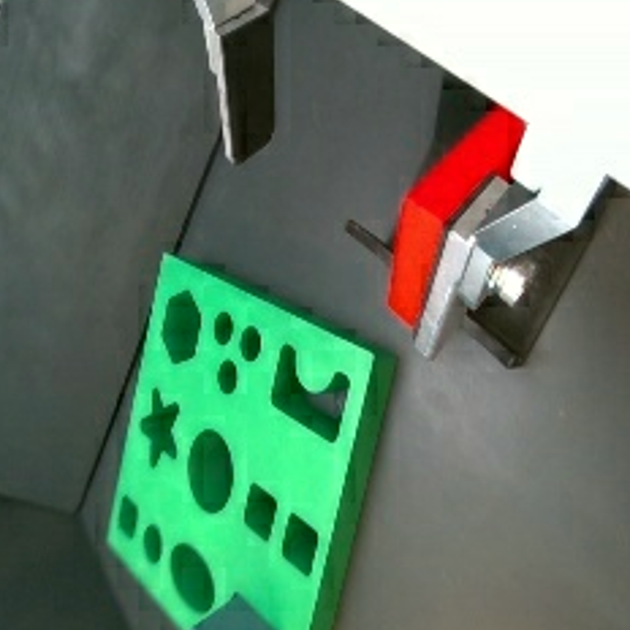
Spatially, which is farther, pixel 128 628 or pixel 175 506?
pixel 128 628

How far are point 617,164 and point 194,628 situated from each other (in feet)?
1.067

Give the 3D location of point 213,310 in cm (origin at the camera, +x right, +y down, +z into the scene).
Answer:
(-8.9, -0.3, 37.2)

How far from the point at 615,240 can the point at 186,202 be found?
1.241 feet

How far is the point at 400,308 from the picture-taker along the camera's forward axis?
0.252m

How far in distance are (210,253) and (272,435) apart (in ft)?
0.595

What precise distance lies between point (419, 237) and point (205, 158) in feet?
0.971

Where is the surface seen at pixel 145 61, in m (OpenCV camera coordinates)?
(-0.165, -0.185, 0.405)

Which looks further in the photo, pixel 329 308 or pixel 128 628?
pixel 128 628

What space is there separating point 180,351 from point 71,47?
0.238 m

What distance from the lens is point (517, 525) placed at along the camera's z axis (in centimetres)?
29.0

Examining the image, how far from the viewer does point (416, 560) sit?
0.322m

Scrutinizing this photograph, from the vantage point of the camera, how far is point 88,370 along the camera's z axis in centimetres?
48.2

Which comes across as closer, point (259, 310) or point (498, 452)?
point (498, 452)

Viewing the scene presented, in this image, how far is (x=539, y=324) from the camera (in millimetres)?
284

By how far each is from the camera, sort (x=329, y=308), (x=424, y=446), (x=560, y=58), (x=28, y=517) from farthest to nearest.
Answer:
(x=28, y=517) → (x=329, y=308) → (x=424, y=446) → (x=560, y=58)

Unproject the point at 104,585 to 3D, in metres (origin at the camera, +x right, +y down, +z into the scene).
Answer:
(-0.246, 0.237, 0.488)

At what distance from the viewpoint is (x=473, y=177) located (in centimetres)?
22.2

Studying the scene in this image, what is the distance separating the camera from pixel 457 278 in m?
0.111

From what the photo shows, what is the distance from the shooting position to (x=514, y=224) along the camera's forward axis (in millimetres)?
97

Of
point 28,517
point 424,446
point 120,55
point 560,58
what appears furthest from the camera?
point 28,517

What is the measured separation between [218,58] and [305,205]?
0.824 ft

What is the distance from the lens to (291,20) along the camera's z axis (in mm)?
409
